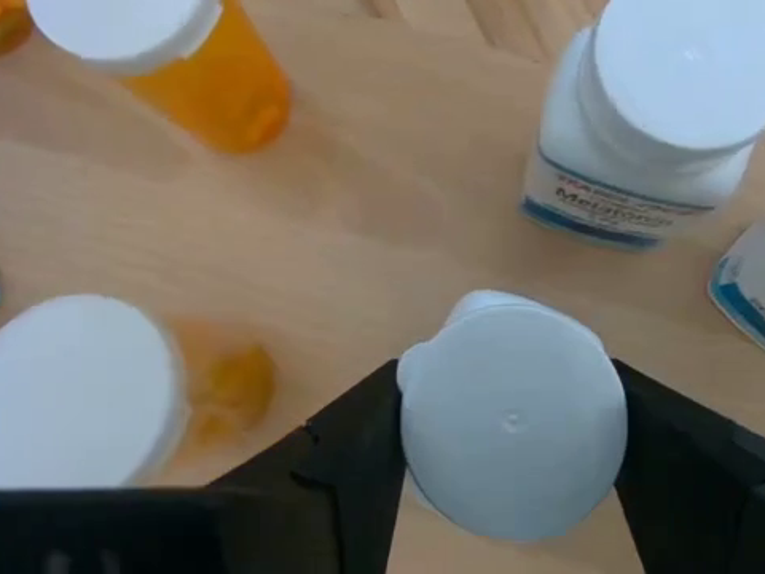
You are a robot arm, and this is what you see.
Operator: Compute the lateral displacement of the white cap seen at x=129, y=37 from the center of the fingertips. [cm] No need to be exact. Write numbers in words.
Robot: left by nine centimetres
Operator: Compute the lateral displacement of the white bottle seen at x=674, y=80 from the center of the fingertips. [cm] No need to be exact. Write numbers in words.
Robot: right by three centimetres
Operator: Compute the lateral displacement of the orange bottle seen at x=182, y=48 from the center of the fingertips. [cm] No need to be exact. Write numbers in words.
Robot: left by eight centimetres
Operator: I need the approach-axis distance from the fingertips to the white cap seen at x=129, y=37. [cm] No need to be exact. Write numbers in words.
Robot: four centimetres
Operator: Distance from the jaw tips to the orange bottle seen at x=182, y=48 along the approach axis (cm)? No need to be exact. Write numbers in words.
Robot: four centimetres
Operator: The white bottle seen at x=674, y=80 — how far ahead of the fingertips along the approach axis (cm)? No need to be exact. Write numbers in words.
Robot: one centimetre
